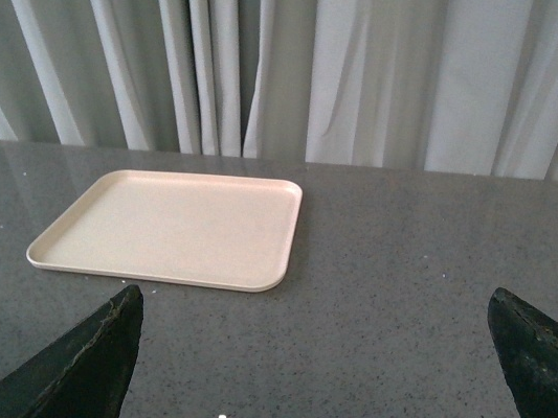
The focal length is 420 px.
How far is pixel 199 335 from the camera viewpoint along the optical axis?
0.392 metres

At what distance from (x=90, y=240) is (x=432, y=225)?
17.14 inches

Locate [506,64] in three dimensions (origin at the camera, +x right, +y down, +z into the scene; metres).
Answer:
(0.292, -0.187, 0.528)

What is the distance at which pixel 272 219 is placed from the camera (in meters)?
0.553

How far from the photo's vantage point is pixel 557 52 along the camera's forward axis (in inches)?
19.99

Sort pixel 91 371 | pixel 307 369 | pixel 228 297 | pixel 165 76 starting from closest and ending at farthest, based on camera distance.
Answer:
pixel 91 371 < pixel 307 369 < pixel 228 297 < pixel 165 76

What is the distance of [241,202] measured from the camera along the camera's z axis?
0.590m

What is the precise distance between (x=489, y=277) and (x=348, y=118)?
30.2cm

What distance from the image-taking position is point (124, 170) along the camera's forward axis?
649 millimetres

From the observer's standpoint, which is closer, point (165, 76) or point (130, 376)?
point (130, 376)

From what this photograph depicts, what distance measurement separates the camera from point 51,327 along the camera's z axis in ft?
1.326

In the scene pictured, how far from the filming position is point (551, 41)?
19.93 inches

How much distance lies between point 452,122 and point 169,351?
1.597ft

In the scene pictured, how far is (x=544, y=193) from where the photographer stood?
60.4 centimetres

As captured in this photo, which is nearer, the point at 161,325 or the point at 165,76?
the point at 161,325

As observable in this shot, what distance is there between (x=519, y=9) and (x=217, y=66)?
0.403 metres

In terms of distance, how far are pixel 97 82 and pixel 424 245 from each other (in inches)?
23.34

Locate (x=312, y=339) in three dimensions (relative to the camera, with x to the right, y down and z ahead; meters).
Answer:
(0.031, 0.121, 0.388)

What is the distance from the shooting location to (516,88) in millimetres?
554

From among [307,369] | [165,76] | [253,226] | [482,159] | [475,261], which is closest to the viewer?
[307,369]

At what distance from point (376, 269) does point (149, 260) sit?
0.260 meters

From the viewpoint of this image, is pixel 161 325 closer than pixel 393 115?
Yes

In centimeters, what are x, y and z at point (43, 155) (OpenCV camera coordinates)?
(-41.8, -9.6, 73.8)
